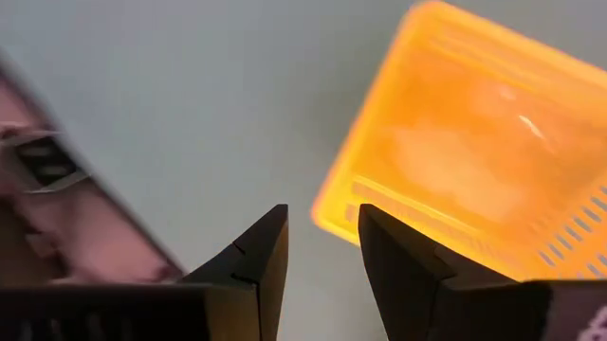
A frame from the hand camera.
Q1. the depth at the nearer-centre yellow basket located at column 474, row 162? Give it in centimetres. No need to be exact. Answer in JSON.
A1. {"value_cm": 18}

Q2. camera distance: the spot at column 128, row 274 less than the spot at column 393, row 154? Answer in JSON.
A2. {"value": false}

Q3. If I'm looking through this camera, how far away is the spot at column 398, row 192? Give it in centimetres. No need to be exact. Answer in JSON.
A3. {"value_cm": 20}

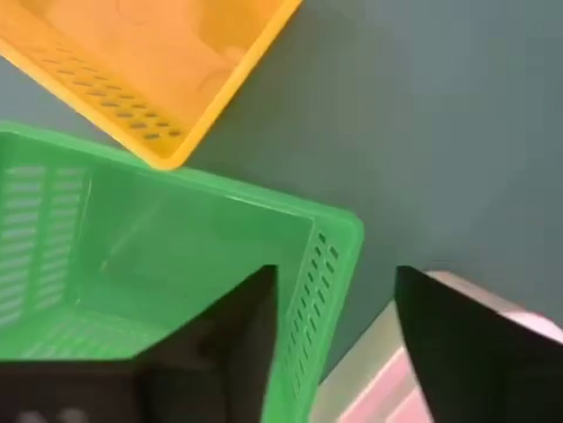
Q4. the depth at the green basket located at column 148, row 276? Give it in centimetres. No need to be exact. Answer in JSON.
A4. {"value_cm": 23}

Q5. If I'm looking through this camera, how far away is the spot at column 133, row 309? Give it in centimetres. No need to be exact. Answer in JSON.
A5. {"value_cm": 23}

